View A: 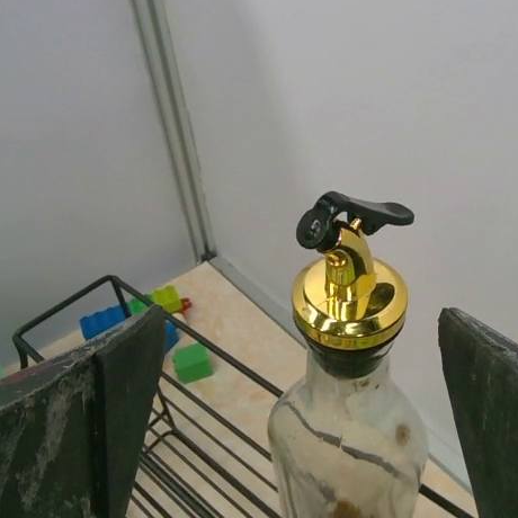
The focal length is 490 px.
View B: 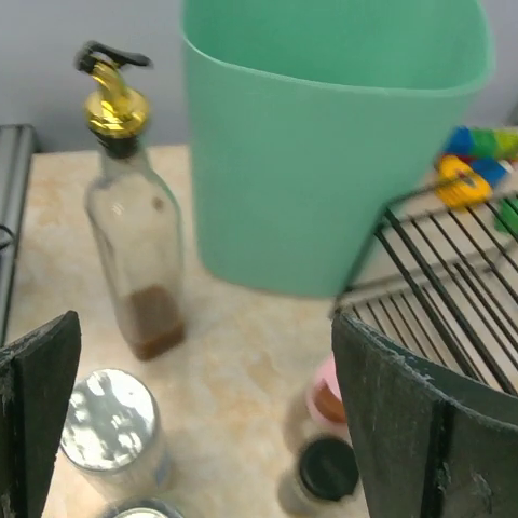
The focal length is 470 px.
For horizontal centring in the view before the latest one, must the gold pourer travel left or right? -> left
